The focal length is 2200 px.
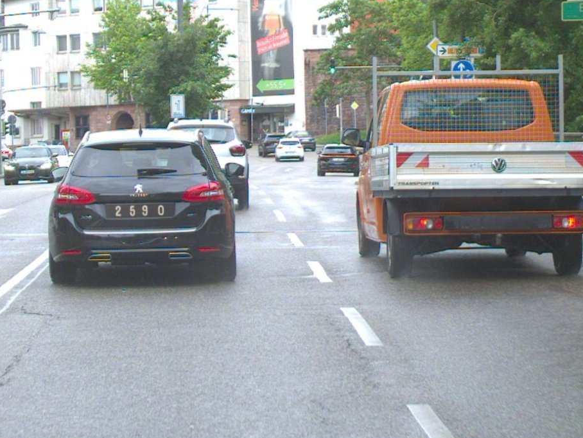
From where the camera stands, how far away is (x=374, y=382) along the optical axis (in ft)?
41.9

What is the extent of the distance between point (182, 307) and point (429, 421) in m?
6.82

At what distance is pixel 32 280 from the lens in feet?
68.9

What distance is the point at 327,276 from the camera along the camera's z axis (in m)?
21.1

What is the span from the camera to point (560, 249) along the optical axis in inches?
787

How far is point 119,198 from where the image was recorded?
775 inches

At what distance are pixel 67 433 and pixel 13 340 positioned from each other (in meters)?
4.71

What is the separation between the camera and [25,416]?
11.5 m

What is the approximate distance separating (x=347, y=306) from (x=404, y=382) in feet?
17.0

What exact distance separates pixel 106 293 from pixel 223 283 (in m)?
1.30

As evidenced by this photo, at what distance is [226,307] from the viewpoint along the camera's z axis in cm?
1766

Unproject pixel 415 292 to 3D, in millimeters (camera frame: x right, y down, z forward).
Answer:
(1053, 622, 18843)

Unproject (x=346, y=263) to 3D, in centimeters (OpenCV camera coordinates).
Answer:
(57, 46, 2294)

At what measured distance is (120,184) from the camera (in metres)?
19.6

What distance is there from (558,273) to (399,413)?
31.0 ft

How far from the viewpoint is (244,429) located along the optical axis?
430 inches

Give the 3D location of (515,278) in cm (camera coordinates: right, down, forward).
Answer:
(201, 53, 1984)
